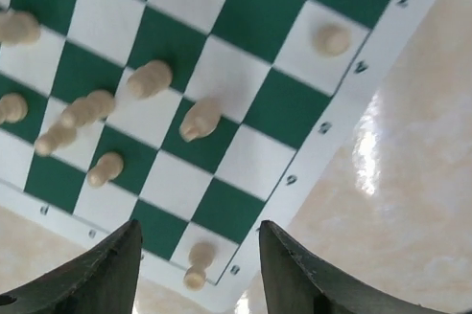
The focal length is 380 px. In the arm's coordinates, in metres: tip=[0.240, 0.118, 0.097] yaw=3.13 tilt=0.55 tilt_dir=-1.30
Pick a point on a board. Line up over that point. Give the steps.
Board: at (117, 7)
Going straight down, the gripper lands at: (225, 163)
Gap right in the image: about -0.061 m
Gap up in the image: about 0.087 m
Image right, in the arm's axes = (cos(yaw), sin(yaw)) = (cos(3.13), sin(3.13)) = (-1.000, 0.012)
Image up, in the arm's axes = (-sin(yaw), cos(yaw)) = (-0.012, -1.000)
Move = gap right * image right + gap up * image up = -0.061 * (-1.000, 0.012) + 0.087 * (-0.012, -1.000) = (0.060, -0.088) m
Target = tip + move = (0.240, 0.118) + (0.060, -0.088) = (0.300, 0.030) m
Distance to move = sqrt(0.060^2 + (-0.088)^2) = 0.107 m
Lined up already (within 0.02 m)? 0.107 >= 0.02, so no
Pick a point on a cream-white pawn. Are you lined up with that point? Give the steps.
Cream-white pawn: at (11, 109)
Going straight down, the gripper lands at: (225, 163)
Gap right in the image: about -0.127 m
Gap up in the image: about 0.031 m
Image right, in the arm's axes = (cos(yaw), sin(yaw)) = (cos(3.13), sin(3.13)) = (-1.000, 0.012)
Image up, in the arm's axes = (-sin(yaw), cos(yaw)) = (-0.012, -1.000)
Move = gap right * image right + gap up * image up = -0.127 * (-1.000, 0.012) + 0.031 * (-0.012, -1.000) = (0.127, -0.033) m
Target = tip + move = (0.240, 0.118) + (0.127, -0.033) = (0.367, 0.085) m
Distance to move = sqrt(0.127^2 + (-0.033)^2) = 0.131 m
Lined up (within 0.02 m)? 0.131 >= 0.02, so no
